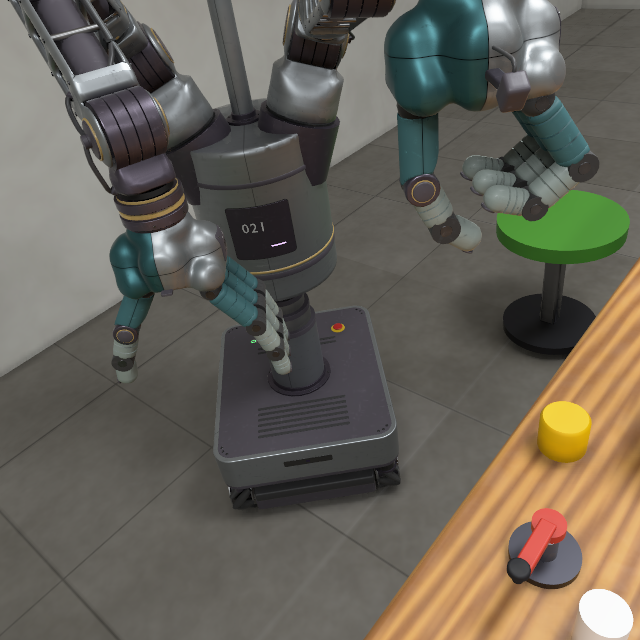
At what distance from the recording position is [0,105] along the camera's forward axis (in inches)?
89.47

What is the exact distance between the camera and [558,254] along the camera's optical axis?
6.254 ft

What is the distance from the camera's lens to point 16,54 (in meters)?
2.260

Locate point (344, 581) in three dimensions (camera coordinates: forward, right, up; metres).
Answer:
(1.665, 0.067, -0.720)

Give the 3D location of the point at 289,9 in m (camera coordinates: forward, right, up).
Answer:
(1.261, -0.064, 0.648)

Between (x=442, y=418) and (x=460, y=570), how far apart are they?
1255mm

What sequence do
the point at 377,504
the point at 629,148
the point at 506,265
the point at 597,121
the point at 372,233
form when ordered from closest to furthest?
1. the point at 377,504
2. the point at 506,265
3. the point at 372,233
4. the point at 629,148
5. the point at 597,121

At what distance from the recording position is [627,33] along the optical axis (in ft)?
17.058

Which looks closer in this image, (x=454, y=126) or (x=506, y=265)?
(x=506, y=265)

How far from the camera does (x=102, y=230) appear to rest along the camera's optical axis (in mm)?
2761

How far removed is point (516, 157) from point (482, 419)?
155.3 cm

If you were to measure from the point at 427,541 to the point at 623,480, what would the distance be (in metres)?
0.907

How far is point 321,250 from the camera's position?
1540mm

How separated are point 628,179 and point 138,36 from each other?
111.88 inches

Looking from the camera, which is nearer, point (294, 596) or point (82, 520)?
point (294, 596)

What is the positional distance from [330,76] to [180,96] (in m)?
0.329

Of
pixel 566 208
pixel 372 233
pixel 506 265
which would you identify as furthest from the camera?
pixel 372 233

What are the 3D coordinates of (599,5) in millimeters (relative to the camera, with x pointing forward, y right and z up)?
(5939, 2746, 3090)

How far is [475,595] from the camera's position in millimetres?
813

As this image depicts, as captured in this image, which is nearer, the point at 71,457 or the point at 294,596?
the point at 294,596

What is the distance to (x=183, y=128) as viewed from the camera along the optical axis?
4.362ft

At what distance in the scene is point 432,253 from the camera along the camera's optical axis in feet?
9.523

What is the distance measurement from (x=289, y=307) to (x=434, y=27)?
1246 mm
